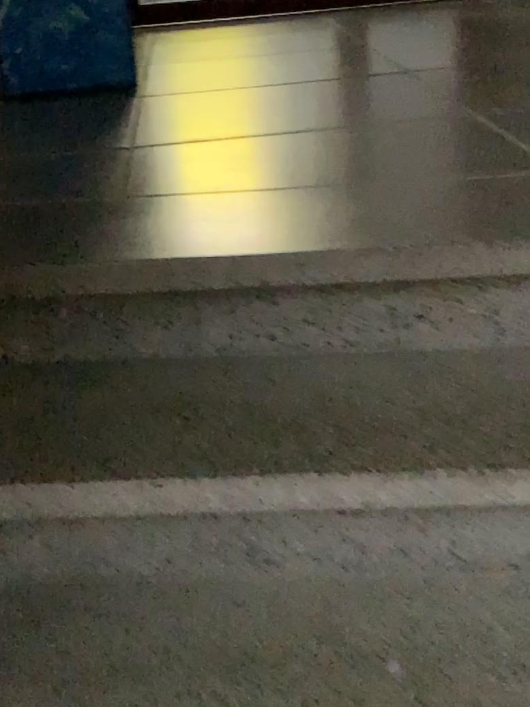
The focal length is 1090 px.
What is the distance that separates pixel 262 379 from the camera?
148cm

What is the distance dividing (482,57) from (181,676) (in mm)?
2228

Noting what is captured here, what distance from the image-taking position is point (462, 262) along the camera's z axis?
1.44 m

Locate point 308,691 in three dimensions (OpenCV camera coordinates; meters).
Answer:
(0.05, 0.35, 1.16)

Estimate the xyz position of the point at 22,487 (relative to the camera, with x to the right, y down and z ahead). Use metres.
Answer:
(-0.28, 0.16, 1.29)

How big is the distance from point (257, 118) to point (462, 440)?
4.22 feet

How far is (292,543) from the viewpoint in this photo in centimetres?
133

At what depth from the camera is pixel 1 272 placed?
5.10ft

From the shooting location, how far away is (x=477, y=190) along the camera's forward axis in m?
1.67

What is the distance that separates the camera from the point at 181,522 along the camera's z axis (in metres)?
1.35

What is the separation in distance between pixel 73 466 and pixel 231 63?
2243mm

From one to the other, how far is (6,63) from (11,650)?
1984mm

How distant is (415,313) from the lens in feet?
4.96

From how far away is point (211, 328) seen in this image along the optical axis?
5.18 feet

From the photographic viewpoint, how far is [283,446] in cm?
132

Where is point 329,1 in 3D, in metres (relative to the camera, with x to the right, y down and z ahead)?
(0.28, -1.54, 4.66)

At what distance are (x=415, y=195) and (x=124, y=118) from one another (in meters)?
1.06
